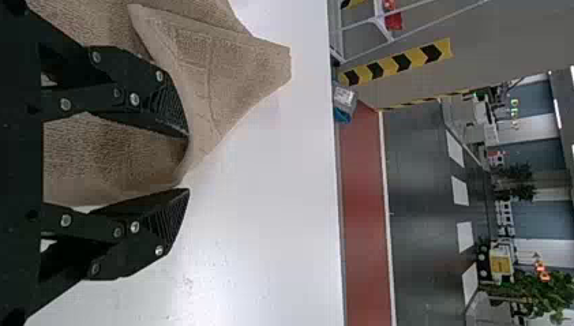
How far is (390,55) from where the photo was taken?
2058 mm

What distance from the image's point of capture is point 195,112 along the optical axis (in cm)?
25.6

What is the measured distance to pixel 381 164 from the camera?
2.837m

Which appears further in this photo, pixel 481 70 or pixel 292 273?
pixel 481 70

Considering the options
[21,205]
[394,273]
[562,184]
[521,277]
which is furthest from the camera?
[562,184]

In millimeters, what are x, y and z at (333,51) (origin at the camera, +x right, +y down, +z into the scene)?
(336, -810, 2132)

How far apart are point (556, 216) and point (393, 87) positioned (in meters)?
12.392

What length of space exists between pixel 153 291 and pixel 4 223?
0.145m

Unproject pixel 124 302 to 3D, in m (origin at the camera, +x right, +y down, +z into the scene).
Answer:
(-0.112, 0.096, 0.205)

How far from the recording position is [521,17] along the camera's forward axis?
1.606 m

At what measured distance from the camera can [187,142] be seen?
0.245 meters

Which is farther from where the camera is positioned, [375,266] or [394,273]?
[394,273]

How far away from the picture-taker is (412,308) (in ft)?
9.901

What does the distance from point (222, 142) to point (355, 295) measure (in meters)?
2.131

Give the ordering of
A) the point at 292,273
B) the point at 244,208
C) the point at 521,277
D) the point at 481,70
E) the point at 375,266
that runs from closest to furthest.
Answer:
the point at 244,208 < the point at 292,273 < the point at 481,70 < the point at 375,266 < the point at 521,277

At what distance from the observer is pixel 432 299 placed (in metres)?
3.643

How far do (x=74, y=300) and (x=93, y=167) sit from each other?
0.273ft

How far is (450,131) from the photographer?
20.578 feet

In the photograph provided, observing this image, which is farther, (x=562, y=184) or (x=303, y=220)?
(x=562, y=184)

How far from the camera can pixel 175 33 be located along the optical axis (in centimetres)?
24.9

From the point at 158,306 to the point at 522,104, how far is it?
586.96 inches

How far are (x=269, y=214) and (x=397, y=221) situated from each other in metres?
2.959

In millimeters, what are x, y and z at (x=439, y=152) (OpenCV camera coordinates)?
(2685, -191, 5151)
